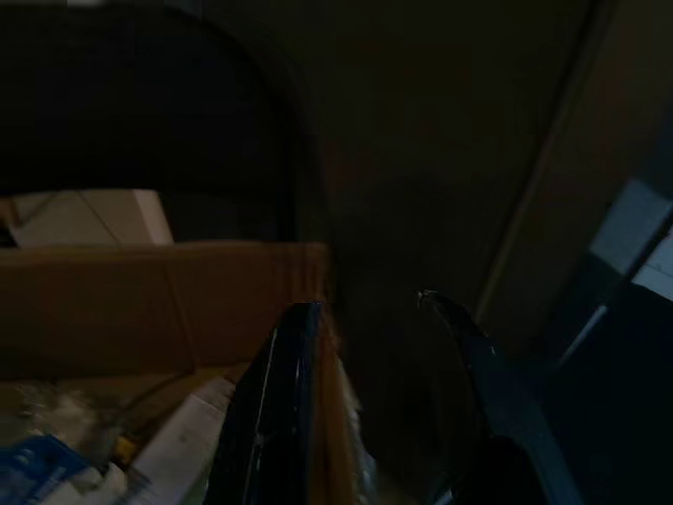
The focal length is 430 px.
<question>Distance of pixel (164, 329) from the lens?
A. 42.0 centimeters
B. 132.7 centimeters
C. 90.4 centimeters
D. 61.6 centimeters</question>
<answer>A.</answer>
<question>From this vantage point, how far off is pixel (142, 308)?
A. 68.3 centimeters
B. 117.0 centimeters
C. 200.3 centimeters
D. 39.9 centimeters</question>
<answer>D.</answer>
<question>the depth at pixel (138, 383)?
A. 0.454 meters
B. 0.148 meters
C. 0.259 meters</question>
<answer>A.</answer>
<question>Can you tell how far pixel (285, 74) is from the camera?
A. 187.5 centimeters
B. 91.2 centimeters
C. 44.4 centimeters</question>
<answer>C.</answer>
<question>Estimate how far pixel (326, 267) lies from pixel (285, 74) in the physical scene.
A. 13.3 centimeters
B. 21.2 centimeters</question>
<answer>B.</answer>
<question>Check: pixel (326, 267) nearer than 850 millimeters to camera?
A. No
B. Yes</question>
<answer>B.</answer>
